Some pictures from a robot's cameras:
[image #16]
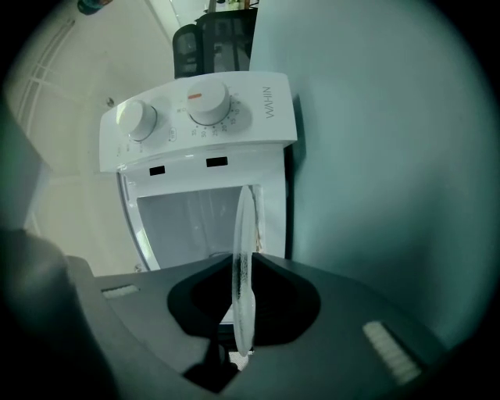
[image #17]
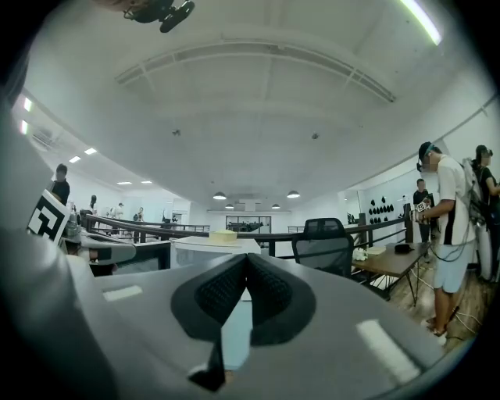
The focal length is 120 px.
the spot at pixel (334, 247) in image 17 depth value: 77.7 centimetres
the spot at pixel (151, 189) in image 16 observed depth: 12.6 centimetres
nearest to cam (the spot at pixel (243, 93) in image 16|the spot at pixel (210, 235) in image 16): the spot at pixel (243, 93) in image 16
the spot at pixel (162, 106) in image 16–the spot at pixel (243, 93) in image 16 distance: 7.9 centimetres
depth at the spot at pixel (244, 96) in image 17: 202.2 centimetres
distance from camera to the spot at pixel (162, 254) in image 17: 41.8 centimetres
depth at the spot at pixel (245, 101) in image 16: 9.0 centimetres
